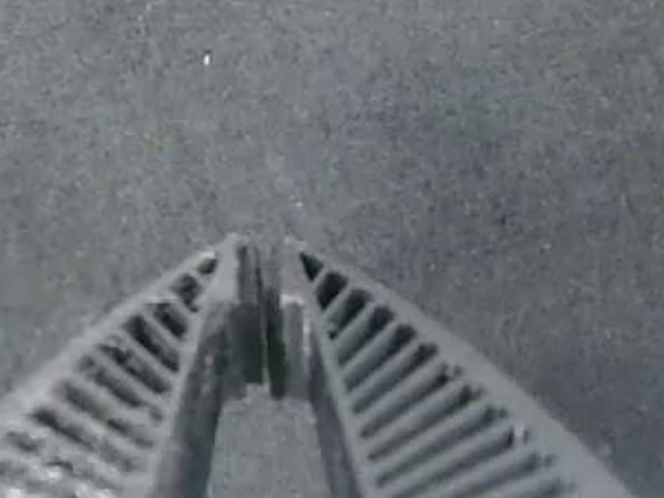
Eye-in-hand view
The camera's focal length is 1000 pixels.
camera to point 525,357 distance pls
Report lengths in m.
About 0.164 m.
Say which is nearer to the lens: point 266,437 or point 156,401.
Point 156,401 is closer.
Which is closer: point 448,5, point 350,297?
Point 350,297 is closer to the camera.
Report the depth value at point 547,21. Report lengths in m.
0.173 m, roughly.
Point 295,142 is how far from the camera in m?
0.172 m.
